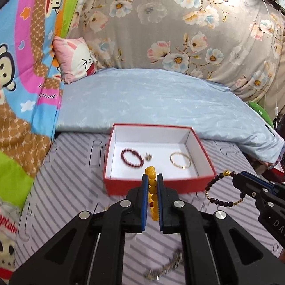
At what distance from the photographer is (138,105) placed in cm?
52.4

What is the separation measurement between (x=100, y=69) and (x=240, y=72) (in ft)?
4.03

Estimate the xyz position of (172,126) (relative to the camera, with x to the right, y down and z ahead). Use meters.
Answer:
(0.086, -0.046, 0.379)

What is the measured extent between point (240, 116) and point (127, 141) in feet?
2.19

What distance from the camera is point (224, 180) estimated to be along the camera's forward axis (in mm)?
310

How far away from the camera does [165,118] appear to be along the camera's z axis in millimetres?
464

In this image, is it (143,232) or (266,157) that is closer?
(143,232)

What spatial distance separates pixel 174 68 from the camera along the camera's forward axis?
1003 mm

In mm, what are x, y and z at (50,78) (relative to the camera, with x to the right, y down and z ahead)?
(-486, -329, 526)

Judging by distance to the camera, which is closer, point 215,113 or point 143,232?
point 143,232

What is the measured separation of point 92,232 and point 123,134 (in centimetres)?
33.5

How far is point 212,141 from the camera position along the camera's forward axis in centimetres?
44.4

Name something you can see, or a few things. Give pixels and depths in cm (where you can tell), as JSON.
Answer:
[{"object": "red box", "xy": [117, 186], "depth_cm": 24.1}, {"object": "striped bed sheet", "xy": [69, 197], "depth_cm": 24.4}, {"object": "silvery chain", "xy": [165, 268]}, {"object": "small charm", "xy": [148, 156], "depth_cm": 35.6}, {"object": "thin gold bangle", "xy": [181, 160]}, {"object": "yellow bead bracelet", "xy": [151, 173]}]

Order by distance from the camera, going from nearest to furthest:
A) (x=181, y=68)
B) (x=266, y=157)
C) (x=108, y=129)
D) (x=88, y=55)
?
(x=108, y=129) → (x=266, y=157) → (x=88, y=55) → (x=181, y=68)

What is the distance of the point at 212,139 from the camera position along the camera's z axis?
17.47 inches

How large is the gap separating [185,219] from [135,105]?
0.50m

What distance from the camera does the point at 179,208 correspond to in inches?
2.68

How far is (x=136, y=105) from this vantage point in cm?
51.8
